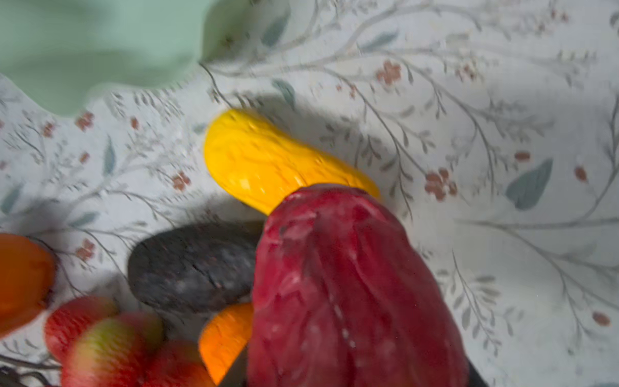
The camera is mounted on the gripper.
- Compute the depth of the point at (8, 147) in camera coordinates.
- 32.2cm.
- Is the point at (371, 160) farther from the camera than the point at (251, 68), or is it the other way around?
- The point at (251, 68).
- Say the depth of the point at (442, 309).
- 7.5cm.
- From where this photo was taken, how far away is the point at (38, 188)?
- 30.6cm.
